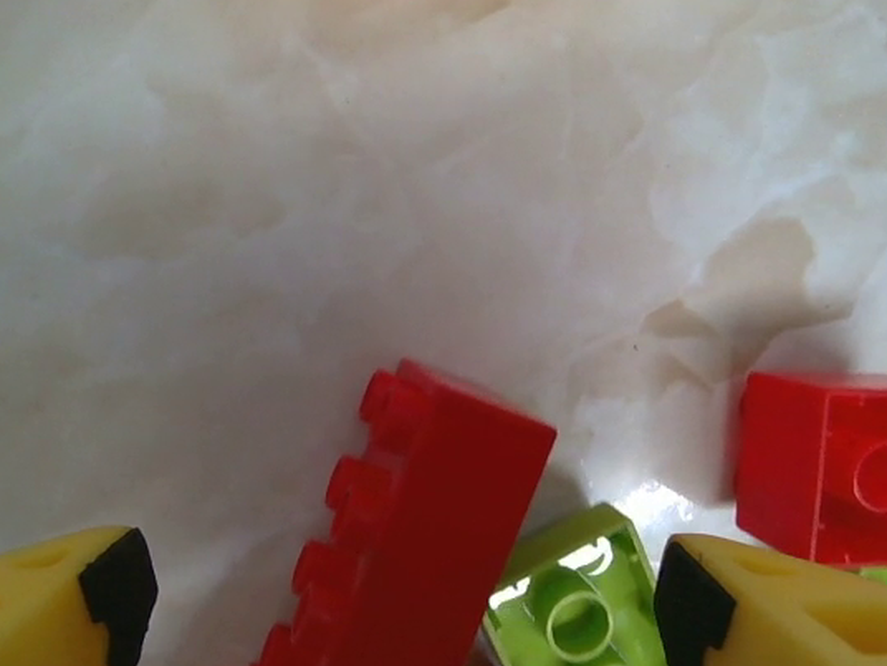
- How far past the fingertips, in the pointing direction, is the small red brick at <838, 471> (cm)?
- 2.3 cm.
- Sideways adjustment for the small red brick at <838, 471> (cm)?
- Roughly 7.7 cm right.
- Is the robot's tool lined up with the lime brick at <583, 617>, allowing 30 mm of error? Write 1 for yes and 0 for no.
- 0
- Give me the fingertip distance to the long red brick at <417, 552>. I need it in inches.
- 0.1 in from the fingertips.
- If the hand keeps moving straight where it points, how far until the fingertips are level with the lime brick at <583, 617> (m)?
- Approximately 0.015 m.
